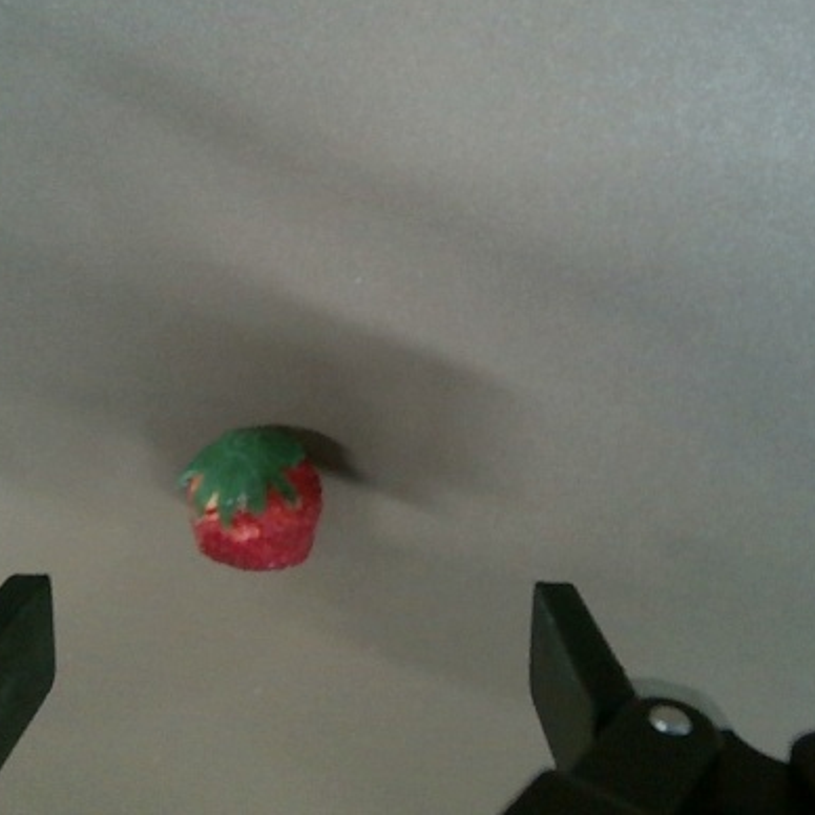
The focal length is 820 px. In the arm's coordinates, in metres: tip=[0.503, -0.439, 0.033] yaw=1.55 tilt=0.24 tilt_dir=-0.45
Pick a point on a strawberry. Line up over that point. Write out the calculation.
Strawberry: at (251, 484)
Where the gripper would land: (310, 557)
Error right in the picture ≈ -0.012 m
Error up in the picture ≈ 0.020 m
Picture right, in the arm's axes = (cos(yaw), sin(yaw)) = (cos(1.55), sin(1.55)) = (0.021, 1.000)
Picture up, in the arm's axes = (-sin(yaw), cos(yaw)) = (-1.000, 0.021)
Move = error right * picture right + error up * picture up = -0.012 * (0.021, 1.000) + 0.020 * (-1.000, 0.021) = (-0.020, -0.012) m
Goal = tip + move = (0.503, -0.439) + (-0.020, -0.012) = (0.483, -0.451) m
Distance to move = sqrt((-0.020)^2 + (-0.012)^2) = 0.023 m
Already lined up (within 0.02 m)? 0.023 >= 0.02, so no
